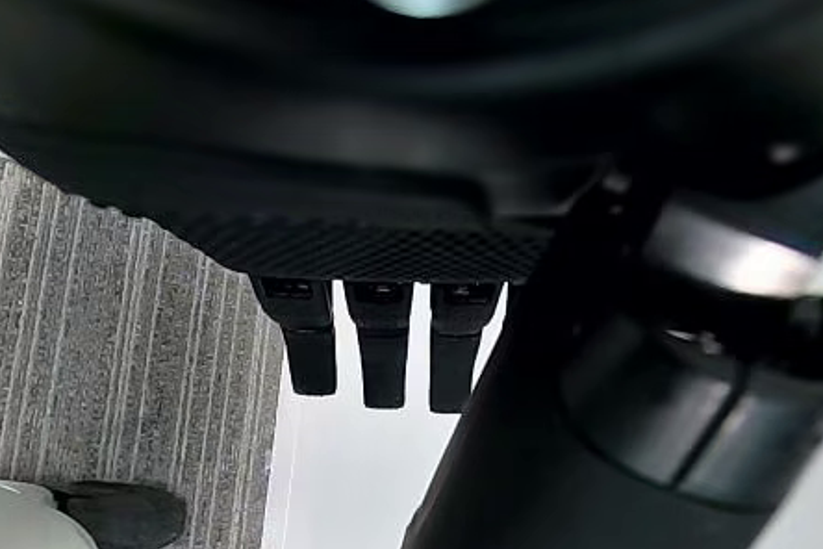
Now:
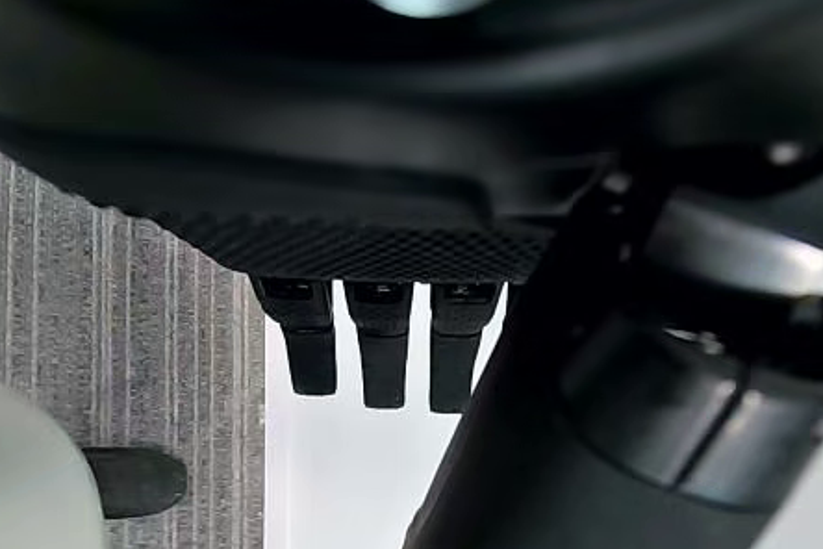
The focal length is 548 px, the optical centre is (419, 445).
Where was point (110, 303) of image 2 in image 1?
[133, 342]
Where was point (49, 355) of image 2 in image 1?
[66, 387]
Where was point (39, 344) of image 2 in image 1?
[59, 376]
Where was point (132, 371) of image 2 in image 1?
[145, 409]
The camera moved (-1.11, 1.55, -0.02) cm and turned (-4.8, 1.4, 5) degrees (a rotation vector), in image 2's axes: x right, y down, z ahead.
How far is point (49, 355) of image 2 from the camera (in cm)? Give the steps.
Same point in image 1: (66, 387)
Lens distortion: small
With the camera's turn undone = (66, 387) rotated by (4.8, -1.4, -5) degrees = (37, 371)
Parallax in y = 371 - 355 = 16 px
Pixels from centre = 371 - 445 = -74 px
Depth = (focal length · move down - pixels from centre · move ahead) / parallax = (548 · 1.55 - (-74) · (-0.02)) / 16 = (849.4 - 1.48) / 16 = 847.92 / 16 = 53.0 cm
